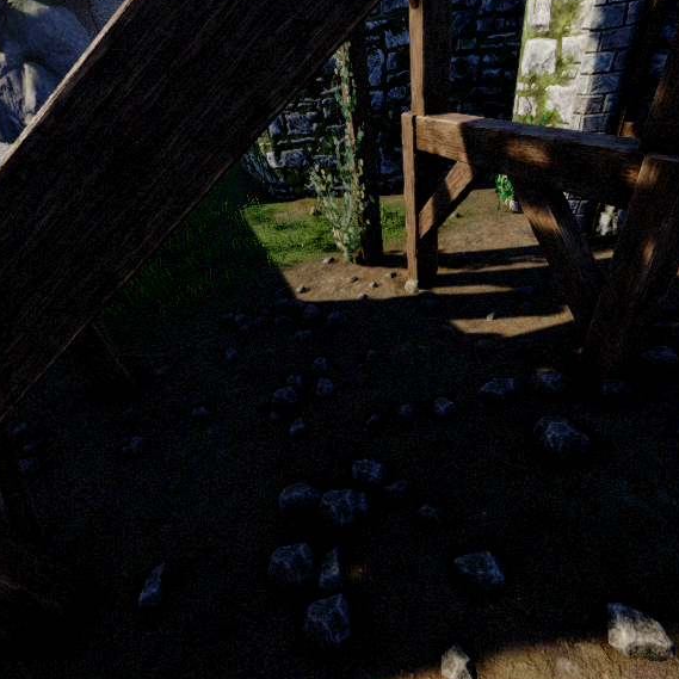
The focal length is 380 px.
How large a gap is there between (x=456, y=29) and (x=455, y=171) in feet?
23.8

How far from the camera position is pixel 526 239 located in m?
7.06

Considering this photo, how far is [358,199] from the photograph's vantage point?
6.48 meters

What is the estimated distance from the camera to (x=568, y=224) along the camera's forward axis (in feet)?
11.5

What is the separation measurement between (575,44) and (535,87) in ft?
2.97

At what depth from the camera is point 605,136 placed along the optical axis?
120 inches

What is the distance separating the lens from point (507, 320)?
5085mm

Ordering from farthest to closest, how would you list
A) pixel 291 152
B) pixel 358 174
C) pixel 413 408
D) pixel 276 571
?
pixel 291 152 > pixel 358 174 > pixel 413 408 > pixel 276 571

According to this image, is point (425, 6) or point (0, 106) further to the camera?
point (0, 106)

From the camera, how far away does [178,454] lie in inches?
160

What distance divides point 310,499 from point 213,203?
11.5m

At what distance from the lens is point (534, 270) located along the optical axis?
607 centimetres

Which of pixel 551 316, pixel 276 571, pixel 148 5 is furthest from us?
pixel 551 316

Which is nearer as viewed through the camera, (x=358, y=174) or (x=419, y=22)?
(x=419, y=22)

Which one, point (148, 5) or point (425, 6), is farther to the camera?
point (425, 6)

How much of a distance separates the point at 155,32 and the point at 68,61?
164 ft

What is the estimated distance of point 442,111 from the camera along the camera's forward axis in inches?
189

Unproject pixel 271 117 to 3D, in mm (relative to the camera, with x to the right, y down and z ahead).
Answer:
(-255, -826, 1431)

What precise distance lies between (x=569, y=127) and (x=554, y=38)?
5.48 ft

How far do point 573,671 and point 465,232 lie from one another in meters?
7.44

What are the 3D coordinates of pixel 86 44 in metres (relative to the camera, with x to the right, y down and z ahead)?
(-24.68, -28.68, 37.16)

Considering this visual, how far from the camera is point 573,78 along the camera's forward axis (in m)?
6.27

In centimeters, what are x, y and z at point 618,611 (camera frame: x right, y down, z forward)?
(128, 125, 176)
